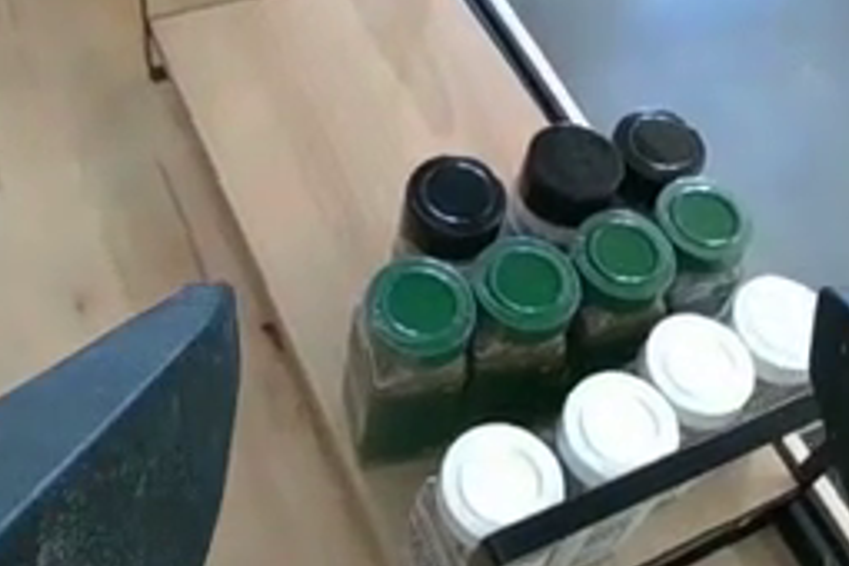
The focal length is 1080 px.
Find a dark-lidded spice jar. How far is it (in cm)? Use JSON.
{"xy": [524, 278], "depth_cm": 43.9}
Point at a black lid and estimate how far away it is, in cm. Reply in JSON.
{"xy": [567, 168], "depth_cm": 47.5}
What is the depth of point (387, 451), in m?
0.481
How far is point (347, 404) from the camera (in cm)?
49.3
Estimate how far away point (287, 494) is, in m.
0.524
